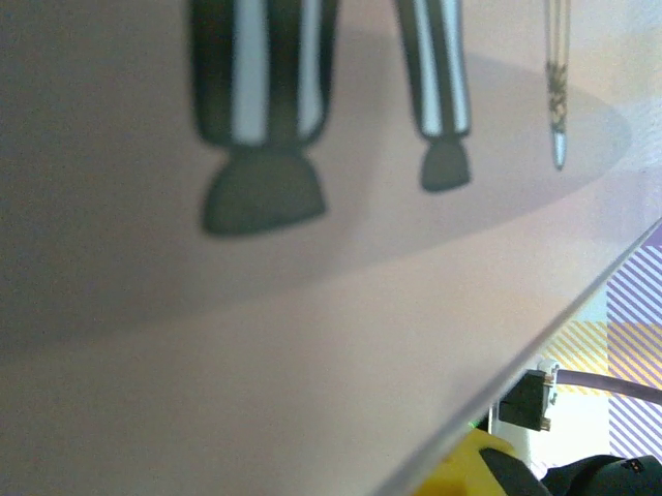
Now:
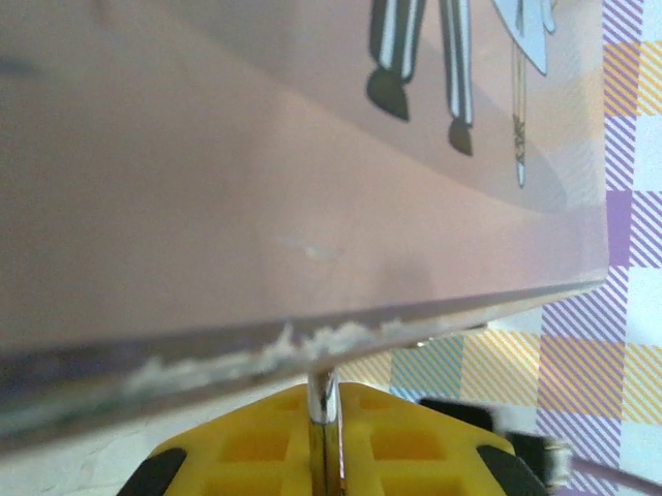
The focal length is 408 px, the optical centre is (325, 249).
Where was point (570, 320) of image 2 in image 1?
[638, 305]
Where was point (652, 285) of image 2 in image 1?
out of view
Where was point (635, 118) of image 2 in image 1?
out of view
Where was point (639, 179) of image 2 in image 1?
out of view
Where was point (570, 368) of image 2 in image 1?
[642, 354]
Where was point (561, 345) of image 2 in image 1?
[630, 331]
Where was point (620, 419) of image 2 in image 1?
out of view
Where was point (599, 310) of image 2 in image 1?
out of view
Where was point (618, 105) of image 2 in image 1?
out of view
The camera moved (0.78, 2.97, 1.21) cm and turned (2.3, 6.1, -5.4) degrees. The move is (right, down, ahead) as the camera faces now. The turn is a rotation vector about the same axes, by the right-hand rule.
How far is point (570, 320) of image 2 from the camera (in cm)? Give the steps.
In image 1: (638, 305)
Lens distortion: small
Without the rotation = (638, 305) rotated by (-2.3, -6.1, 5.4) degrees = (569, 343)
Disparity in y = 343 - 320 = 23 px
Pixels from centre = 343 - 249 = 94 px
Depth = (focal length × move down - pixels from centre × move ahead) / disparity = (408 × 2.97 - 94 × 1.21) / 23 = (1211.76 - 113.74) / 23 = 1098.02 / 23 = 47.7 cm
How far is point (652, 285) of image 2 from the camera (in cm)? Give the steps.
In image 1: out of view, so can't triangulate
Depth ≈ 45.5 cm
